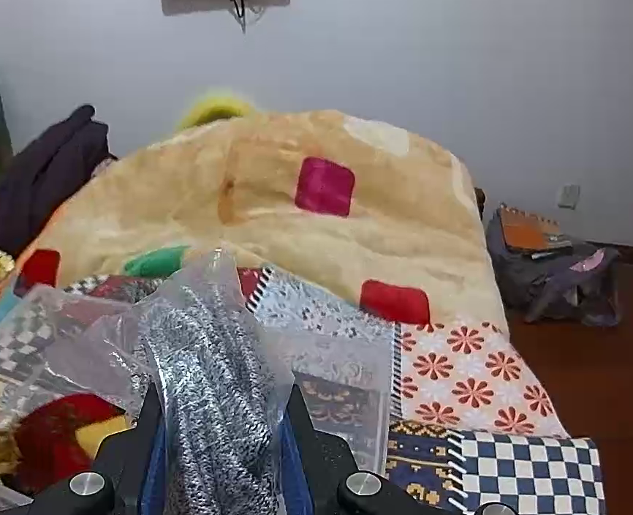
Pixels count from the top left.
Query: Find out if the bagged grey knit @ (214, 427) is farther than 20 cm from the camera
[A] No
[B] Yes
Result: A
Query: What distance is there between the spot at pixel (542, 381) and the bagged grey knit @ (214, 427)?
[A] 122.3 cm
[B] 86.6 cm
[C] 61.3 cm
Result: A
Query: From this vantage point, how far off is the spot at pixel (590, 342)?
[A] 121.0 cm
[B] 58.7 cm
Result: A
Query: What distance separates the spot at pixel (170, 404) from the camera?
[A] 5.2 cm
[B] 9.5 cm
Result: B
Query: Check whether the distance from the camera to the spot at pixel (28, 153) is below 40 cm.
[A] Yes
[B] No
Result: B
